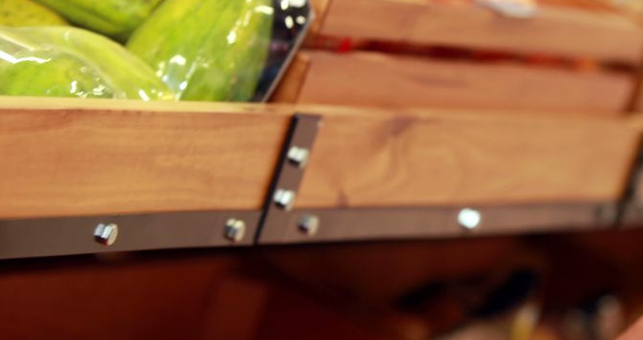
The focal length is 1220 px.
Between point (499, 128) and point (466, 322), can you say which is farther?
point (466, 322)

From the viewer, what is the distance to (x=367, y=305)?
97.2 inches

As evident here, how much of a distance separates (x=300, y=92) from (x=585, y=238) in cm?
169

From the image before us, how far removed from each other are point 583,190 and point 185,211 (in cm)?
87

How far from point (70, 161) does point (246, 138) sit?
0.81 ft

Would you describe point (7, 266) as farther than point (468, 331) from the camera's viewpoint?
No

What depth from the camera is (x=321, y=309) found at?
2067 mm

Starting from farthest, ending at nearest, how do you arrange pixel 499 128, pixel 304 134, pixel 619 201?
pixel 619 201 → pixel 499 128 → pixel 304 134

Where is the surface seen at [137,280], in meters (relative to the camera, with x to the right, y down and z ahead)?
(-0.29, 0.18, 1.95)

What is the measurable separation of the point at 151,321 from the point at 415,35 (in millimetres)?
689

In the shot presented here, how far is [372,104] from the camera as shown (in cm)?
160

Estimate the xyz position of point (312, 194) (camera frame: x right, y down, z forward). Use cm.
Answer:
(-1, 3, 146)

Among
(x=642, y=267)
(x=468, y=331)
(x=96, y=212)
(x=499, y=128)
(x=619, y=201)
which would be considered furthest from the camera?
(x=642, y=267)

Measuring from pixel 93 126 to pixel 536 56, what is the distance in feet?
3.19

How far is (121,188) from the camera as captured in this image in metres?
1.18

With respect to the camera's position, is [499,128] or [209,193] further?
[499,128]

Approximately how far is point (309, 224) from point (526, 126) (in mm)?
456

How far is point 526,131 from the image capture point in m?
1.78

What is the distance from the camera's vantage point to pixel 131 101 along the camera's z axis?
1.15 metres

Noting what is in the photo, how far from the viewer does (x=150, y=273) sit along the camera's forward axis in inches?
77.3

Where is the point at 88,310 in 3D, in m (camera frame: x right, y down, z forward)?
(-0.36, 0.22, 1.89)

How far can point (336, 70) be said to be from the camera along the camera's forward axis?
1.50 meters

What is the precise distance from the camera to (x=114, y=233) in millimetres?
1181
